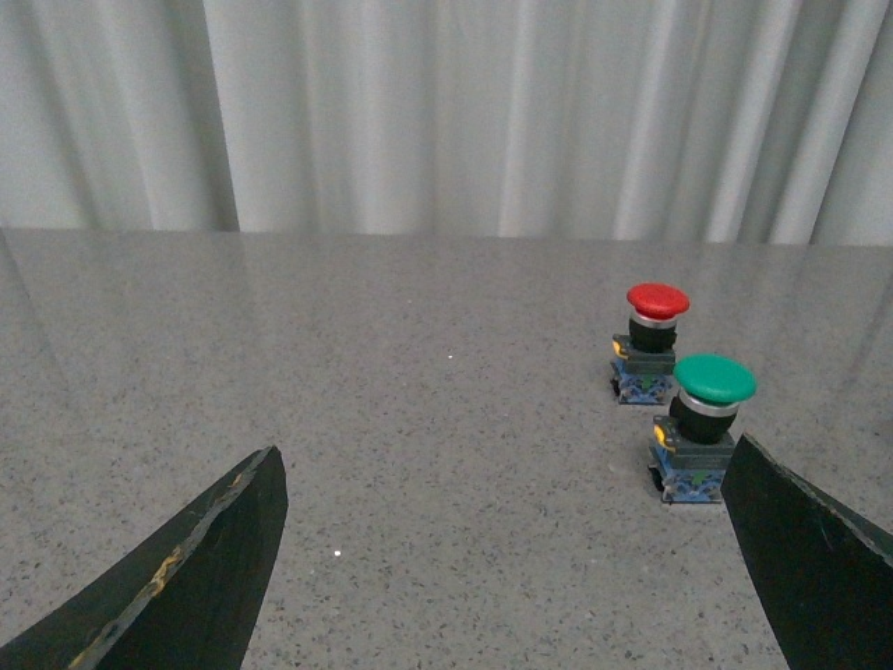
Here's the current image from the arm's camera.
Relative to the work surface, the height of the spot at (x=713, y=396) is 2.9 in.
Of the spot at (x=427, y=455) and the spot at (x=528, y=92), the spot at (x=528, y=92) is higher.
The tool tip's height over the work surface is 6.0 in.
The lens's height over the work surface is 8.6 in.
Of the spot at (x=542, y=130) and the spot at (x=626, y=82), the spot at (x=626, y=82) is higher.
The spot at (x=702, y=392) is 2.9 in above the work surface.
